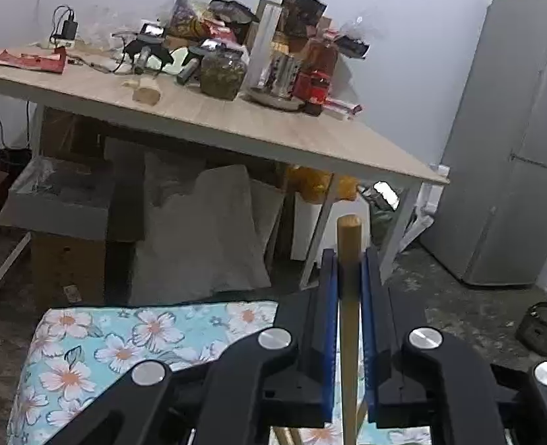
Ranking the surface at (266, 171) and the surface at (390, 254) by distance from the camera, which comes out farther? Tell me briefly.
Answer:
It's the surface at (266, 171).
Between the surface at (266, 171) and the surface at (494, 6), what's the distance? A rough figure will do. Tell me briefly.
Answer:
Roughly 1.7 meters.
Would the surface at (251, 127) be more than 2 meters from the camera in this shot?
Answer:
nope
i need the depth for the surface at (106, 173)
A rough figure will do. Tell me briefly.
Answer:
Its depth is about 1.2 meters.
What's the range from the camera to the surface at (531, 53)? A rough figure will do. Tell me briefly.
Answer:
I'd say 1.6 meters.
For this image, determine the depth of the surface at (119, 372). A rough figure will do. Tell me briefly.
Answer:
The camera is 0.5 meters from the surface at (119, 372).
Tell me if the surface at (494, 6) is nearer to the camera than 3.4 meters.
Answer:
yep
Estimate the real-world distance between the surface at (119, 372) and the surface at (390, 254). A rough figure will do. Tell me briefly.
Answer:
I'd say 0.7 meters.
